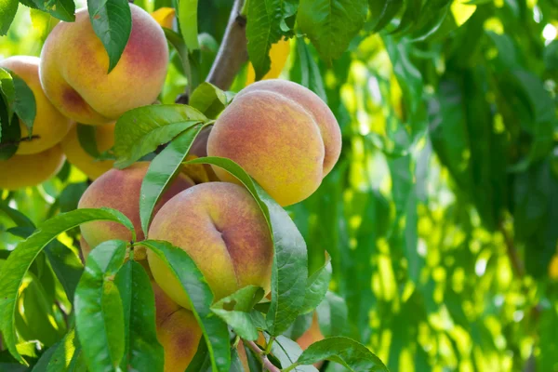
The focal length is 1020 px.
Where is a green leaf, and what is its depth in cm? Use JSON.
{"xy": [284, 250], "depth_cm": 55.5}
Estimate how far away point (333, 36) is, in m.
0.64
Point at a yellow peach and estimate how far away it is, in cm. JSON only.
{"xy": [278, 139], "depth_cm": 59.9}
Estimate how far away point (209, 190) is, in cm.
57.7
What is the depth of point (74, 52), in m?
0.65
